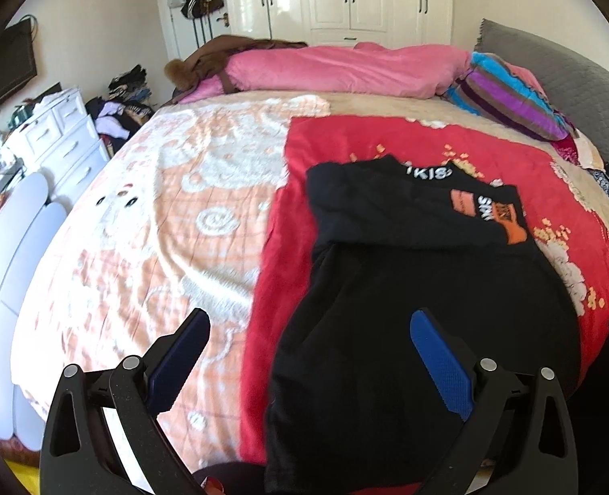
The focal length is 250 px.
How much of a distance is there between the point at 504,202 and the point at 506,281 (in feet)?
0.555

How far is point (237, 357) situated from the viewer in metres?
0.228

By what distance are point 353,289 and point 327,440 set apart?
14.5 centimetres

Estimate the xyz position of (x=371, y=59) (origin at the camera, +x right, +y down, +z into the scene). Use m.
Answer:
(0.240, -0.685, 0.689)

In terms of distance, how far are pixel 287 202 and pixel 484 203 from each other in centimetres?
31.9

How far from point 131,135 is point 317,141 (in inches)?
57.31

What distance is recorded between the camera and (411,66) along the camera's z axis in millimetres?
660

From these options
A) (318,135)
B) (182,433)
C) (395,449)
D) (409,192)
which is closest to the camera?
(395,449)

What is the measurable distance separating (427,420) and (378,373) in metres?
0.071

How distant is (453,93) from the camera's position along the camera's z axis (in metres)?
0.716

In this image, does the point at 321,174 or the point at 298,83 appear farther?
the point at 298,83

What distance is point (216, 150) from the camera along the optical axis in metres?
0.500

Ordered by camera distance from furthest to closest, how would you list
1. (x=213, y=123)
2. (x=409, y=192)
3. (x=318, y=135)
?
(x=213, y=123) > (x=318, y=135) > (x=409, y=192)

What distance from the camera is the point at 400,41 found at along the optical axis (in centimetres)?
179.3

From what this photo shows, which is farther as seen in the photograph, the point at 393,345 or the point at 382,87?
the point at 382,87

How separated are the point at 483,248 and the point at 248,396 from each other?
0.335 meters

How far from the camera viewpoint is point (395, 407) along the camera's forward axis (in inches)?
6.84

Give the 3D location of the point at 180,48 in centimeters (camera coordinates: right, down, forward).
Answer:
(-157.5, -247.8, 205.2)

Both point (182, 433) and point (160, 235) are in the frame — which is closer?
point (182, 433)

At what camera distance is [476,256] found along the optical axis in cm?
27.2

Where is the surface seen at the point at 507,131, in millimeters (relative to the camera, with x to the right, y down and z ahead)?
(744, -426, 605)

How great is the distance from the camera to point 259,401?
183 millimetres

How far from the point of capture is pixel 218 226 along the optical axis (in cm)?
35.2
